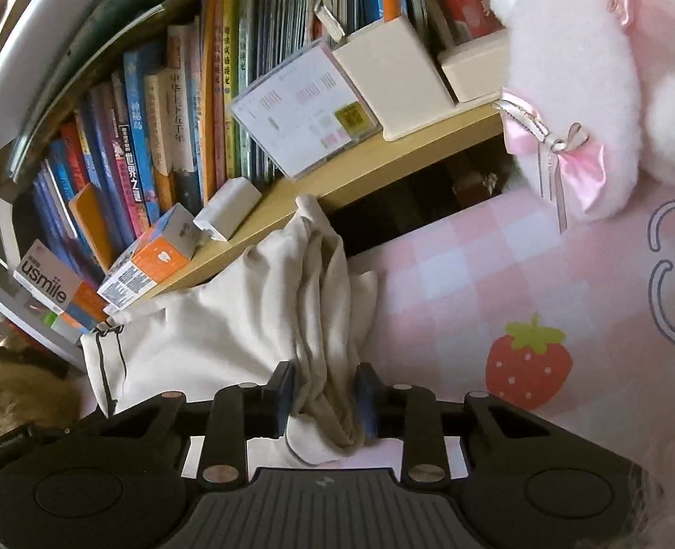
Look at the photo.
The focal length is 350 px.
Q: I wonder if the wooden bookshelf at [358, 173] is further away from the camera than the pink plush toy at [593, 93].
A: Yes
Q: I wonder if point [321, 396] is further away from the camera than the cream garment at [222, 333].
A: No
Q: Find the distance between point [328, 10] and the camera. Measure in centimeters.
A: 19.5 cm.
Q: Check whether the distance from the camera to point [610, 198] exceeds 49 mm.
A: Yes
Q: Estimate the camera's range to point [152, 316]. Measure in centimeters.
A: About 25.2 cm.
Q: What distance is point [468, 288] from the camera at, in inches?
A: Close to 6.5 in.
